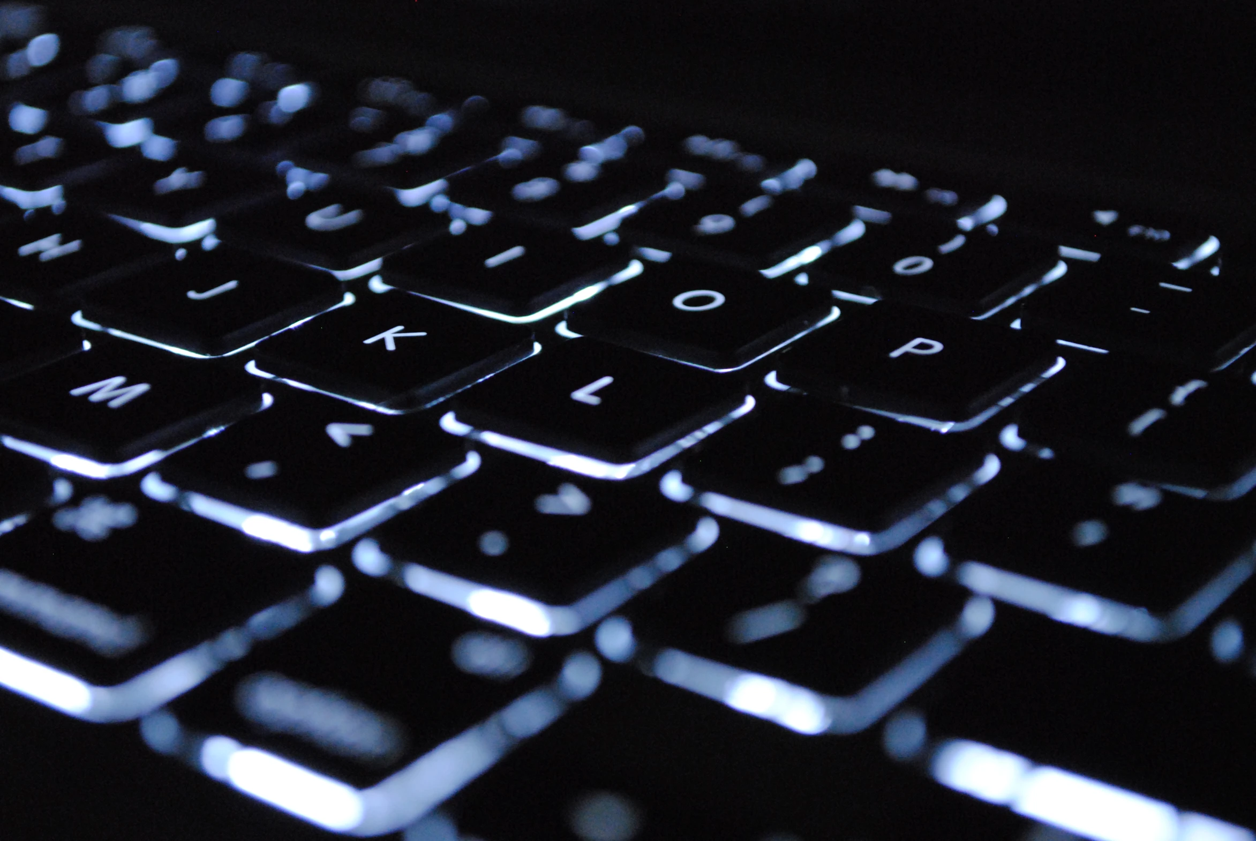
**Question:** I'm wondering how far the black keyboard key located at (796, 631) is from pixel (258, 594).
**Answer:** approx. 3.1 cm

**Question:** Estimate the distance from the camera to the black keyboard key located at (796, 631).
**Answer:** approx. 10.4 cm

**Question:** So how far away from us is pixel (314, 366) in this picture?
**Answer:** approx. 13.6 cm

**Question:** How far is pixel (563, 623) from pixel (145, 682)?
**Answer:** approx. 2.3 cm

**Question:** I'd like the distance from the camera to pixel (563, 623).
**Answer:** approx. 10.7 cm

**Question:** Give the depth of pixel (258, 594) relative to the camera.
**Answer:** approx. 11.0 cm

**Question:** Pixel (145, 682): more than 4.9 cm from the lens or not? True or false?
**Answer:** true

